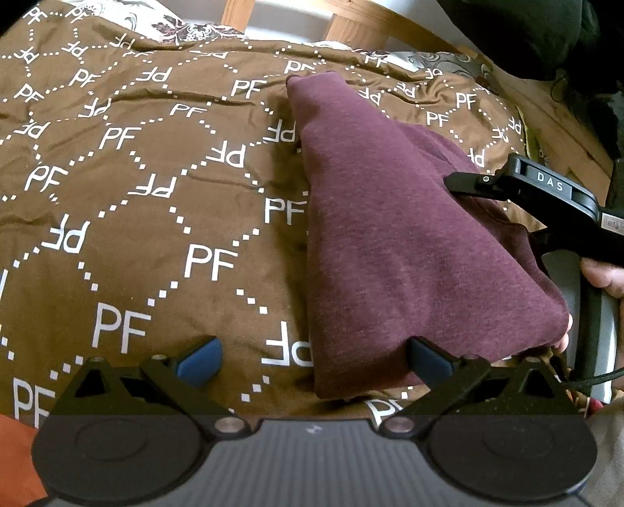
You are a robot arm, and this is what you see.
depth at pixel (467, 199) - 19.9 centimetres.
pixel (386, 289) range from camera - 13.8 centimetres.
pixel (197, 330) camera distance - 14.3 centimetres.
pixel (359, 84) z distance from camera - 29.8 centimetres.
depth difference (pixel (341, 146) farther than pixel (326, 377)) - 3.0 centimetres.
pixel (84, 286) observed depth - 12.4 centimetres.
